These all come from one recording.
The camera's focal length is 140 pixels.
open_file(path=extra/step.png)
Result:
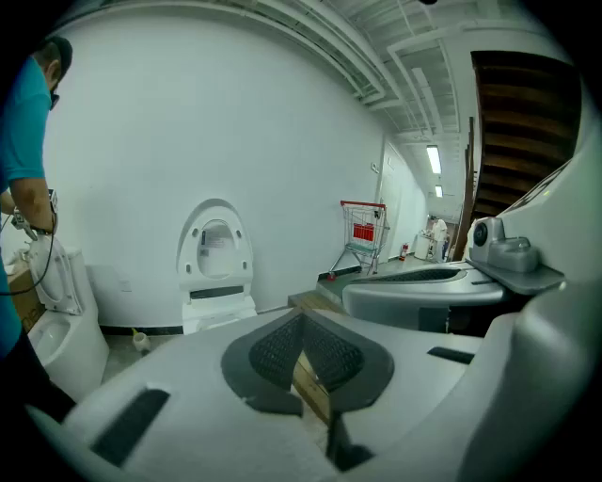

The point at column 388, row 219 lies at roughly 2305 millimetres from the camera.
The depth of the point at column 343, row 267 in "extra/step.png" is 1730 millimetres.
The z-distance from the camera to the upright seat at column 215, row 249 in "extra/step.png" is 762 millimetres.
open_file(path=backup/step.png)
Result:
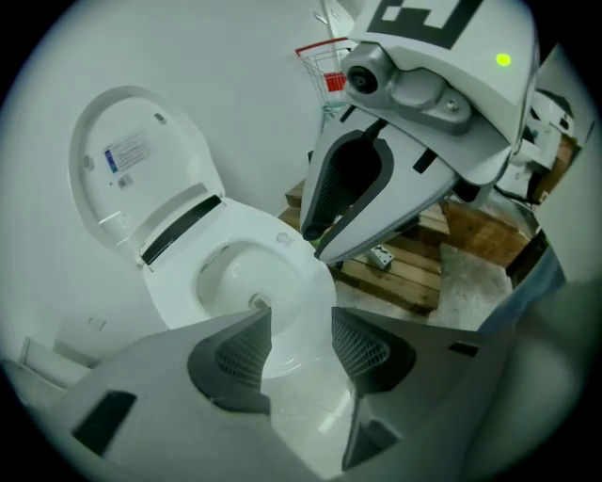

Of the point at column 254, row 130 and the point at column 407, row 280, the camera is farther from the point at column 254, row 130.
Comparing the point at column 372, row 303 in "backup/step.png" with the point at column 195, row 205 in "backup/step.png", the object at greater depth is the point at column 372, row 303 in "backup/step.png".
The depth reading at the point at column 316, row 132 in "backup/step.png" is 1023 millimetres.
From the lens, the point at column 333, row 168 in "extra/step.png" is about 1289 millimetres away.
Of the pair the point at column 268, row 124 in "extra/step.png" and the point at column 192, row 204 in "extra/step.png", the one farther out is the point at column 268, row 124 in "extra/step.png".
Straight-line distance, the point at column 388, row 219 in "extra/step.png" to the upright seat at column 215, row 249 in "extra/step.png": 2603 millimetres.
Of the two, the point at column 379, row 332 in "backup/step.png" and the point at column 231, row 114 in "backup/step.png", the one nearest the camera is the point at column 379, row 332 in "backup/step.png".
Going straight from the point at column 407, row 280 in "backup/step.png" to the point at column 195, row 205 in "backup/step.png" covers 851 millimetres.
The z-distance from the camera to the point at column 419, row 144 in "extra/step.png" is 1871 millimetres.
